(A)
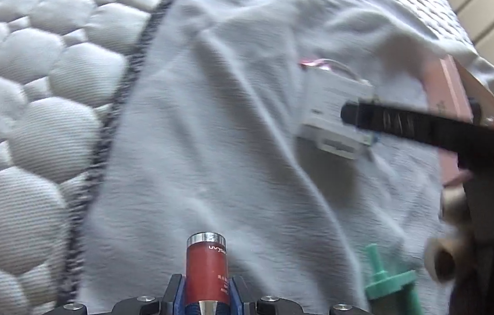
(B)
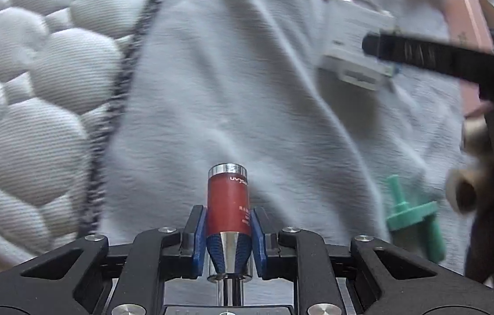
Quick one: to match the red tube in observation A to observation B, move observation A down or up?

up

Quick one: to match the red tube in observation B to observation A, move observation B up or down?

down

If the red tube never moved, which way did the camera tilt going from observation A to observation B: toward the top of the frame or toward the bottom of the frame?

toward the bottom of the frame

